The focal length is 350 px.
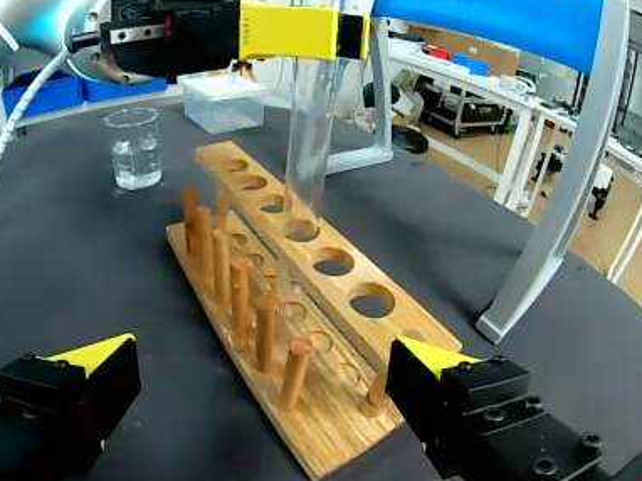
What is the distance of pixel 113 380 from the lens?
0.095 metres

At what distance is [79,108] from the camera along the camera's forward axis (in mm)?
1300

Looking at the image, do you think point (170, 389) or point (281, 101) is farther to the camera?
point (281, 101)

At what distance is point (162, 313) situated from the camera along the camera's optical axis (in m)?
0.239

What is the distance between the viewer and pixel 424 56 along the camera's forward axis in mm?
1898

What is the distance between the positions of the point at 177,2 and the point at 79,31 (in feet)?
0.333

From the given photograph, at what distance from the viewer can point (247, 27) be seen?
0.113 metres

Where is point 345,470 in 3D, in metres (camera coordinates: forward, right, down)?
(0.168, 0.018, 0.128)

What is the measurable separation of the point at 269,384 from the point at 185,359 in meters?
0.062

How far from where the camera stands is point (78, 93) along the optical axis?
1.252 meters

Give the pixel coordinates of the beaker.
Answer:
(133, 147)

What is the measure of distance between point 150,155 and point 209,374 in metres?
0.265

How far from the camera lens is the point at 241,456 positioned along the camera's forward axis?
0.548 feet

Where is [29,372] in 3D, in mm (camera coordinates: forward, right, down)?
(64, -73, 37)

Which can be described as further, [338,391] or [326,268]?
[326,268]

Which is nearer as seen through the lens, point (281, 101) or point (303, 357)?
point (303, 357)

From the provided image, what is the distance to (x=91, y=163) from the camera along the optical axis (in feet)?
1.338

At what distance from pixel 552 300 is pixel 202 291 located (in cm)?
32.3
